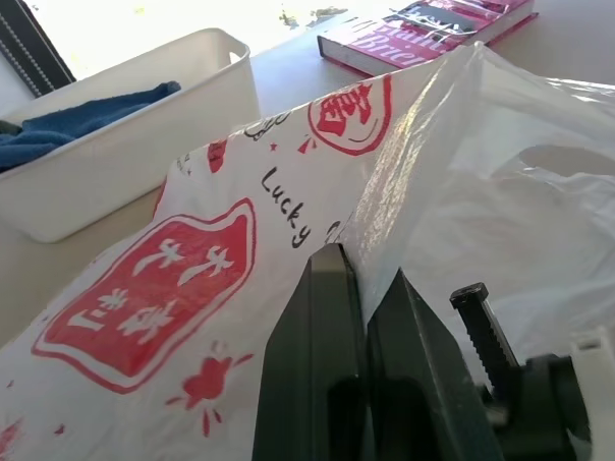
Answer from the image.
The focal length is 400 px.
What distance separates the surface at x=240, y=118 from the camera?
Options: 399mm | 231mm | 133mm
399mm
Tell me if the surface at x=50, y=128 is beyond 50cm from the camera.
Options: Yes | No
No
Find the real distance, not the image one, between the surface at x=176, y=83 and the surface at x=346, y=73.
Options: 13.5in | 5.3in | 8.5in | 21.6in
8.5in
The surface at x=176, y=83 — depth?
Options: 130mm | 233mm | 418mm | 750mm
418mm
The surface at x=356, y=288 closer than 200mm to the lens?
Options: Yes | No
Yes
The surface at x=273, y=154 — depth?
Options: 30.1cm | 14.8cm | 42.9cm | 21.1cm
14.8cm
